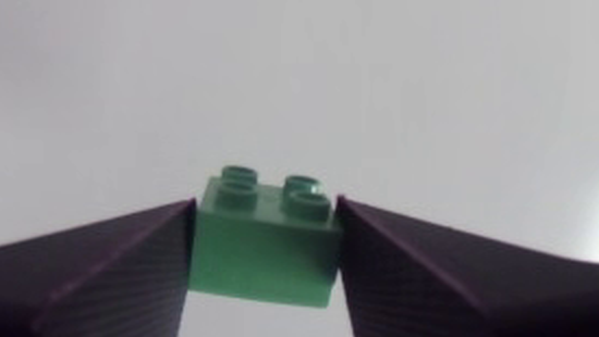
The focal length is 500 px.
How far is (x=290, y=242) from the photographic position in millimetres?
100

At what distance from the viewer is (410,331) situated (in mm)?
66

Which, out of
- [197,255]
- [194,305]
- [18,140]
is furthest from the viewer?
[194,305]

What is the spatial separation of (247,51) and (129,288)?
12.2cm

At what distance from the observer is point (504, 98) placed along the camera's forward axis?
0.647 feet

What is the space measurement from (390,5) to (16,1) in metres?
0.142

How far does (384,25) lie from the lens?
0.592 ft

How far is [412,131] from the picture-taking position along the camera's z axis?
192 mm

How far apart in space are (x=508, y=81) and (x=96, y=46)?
165mm

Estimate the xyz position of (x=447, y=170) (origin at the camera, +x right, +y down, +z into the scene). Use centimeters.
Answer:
(6.1, 0.2, 19.8)

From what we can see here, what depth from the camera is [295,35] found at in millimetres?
175

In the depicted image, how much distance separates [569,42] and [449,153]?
80mm

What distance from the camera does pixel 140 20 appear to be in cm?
16.3

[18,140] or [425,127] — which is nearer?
[18,140]

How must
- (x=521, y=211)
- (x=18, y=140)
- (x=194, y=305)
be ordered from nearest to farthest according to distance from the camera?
(x=18, y=140), (x=194, y=305), (x=521, y=211)

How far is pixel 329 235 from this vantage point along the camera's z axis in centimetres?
10.0

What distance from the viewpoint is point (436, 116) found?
192 millimetres

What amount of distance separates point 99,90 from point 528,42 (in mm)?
176

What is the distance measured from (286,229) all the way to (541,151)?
6.15 inches

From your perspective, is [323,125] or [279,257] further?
[323,125]

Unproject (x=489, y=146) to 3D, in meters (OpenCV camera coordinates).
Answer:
(0.080, -0.007, 0.200)

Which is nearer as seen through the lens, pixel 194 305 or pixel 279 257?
pixel 279 257

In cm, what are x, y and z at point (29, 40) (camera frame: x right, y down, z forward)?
(-9.8, -4.4, 15.6)
